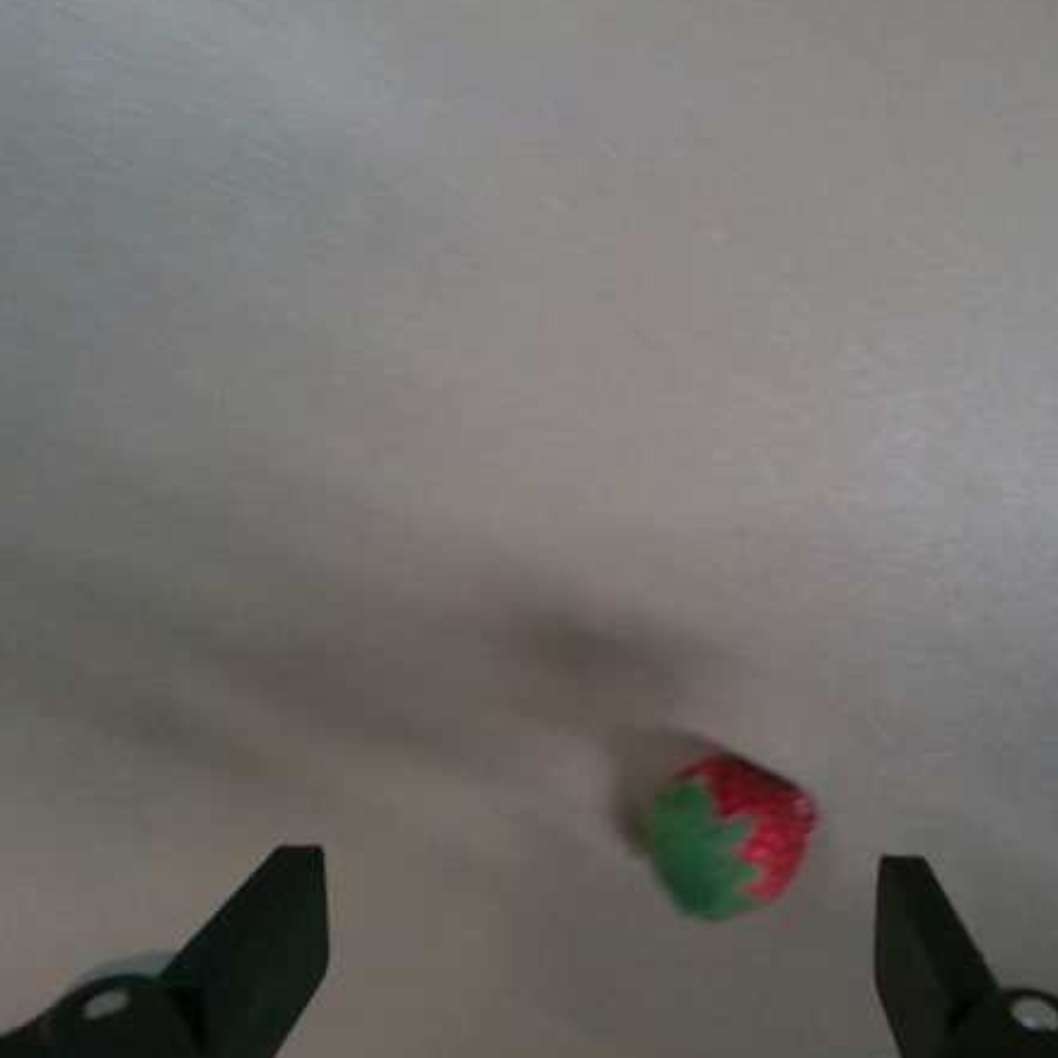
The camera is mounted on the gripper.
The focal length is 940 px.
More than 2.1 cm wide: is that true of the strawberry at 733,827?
yes
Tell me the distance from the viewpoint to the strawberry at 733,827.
19.3 cm
